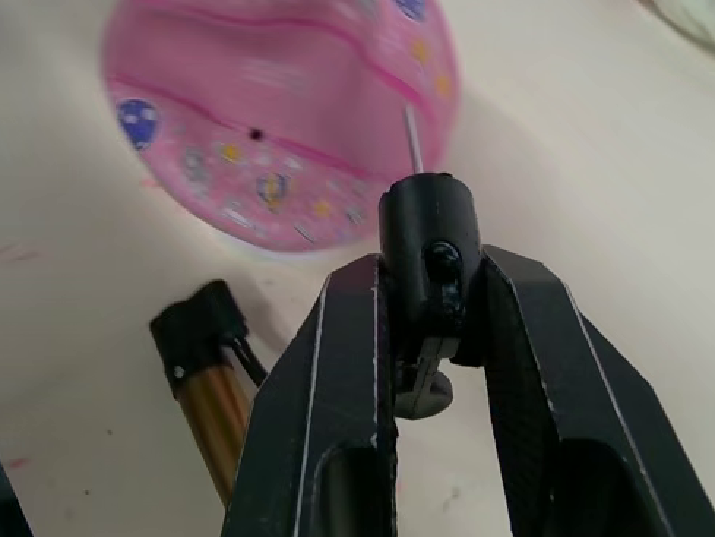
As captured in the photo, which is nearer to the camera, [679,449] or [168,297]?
[679,449]

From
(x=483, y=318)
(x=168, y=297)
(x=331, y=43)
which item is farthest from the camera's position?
(x=168, y=297)

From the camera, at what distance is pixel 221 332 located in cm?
28.3

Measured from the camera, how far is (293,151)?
0.850ft

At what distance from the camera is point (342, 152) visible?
25.5 centimetres

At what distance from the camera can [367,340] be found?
0.235ft

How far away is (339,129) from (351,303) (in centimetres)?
18.4

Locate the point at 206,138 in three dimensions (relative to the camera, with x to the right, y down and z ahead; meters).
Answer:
(-0.071, -0.062, 0.269)

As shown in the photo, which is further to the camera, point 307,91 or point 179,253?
point 179,253

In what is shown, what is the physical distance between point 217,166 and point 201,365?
0.308ft

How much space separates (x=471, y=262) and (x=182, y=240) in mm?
272

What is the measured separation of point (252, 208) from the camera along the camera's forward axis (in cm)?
27.1

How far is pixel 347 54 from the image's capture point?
23.8 cm

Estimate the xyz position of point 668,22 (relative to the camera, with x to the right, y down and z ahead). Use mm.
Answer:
(306, -241, 536)

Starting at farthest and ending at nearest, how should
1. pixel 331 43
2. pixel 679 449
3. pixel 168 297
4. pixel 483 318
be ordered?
1. pixel 168 297
2. pixel 331 43
3. pixel 483 318
4. pixel 679 449

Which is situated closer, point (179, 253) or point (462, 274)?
point (462, 274)

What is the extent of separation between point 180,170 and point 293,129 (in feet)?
0.20

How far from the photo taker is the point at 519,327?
73 millimetres

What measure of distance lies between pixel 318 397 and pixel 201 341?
22.7cm

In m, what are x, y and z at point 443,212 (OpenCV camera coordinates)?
(0.014, -0.009, 0.096)

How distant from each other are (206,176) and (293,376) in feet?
0.72

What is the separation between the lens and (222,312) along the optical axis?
289 mm

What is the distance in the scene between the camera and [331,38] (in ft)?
0.78
